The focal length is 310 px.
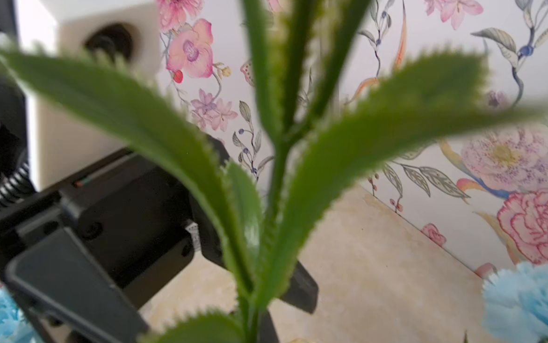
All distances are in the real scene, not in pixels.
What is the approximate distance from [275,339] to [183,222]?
0.094m

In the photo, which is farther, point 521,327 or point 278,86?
point 521,327

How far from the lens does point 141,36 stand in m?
0.090

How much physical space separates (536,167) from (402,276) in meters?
0.261

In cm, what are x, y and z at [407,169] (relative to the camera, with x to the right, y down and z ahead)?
(25.1, -0.6, 62.4)

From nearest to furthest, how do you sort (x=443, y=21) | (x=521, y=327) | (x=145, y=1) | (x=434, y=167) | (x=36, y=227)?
(x=145, y=1) < (x=36, y=227) < (x=521, y=327) < (x=443, y=21) < (x=434, y=167)

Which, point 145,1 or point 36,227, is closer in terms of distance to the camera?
point 145,1

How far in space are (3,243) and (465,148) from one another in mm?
560

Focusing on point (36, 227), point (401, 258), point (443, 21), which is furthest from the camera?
point (401, 258)

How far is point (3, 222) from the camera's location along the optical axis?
0.353ft

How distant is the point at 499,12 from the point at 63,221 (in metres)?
0.493

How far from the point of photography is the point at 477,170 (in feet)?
1.648

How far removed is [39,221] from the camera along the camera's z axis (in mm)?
110

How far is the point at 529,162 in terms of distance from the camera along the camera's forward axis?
43.7cm

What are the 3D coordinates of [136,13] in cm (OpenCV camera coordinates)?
(-3.9, -4.2, 8.3)

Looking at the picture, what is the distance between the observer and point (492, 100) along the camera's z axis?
17.49 inches

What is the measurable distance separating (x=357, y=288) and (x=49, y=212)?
549mm

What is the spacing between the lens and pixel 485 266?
0.562 meters

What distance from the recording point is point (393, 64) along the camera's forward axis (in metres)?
0.557

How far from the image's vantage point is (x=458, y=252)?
599 mm

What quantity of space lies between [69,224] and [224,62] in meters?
0.521

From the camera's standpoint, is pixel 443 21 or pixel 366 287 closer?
pixel 443 21

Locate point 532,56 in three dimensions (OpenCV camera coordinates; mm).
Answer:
(300, -126, 388)
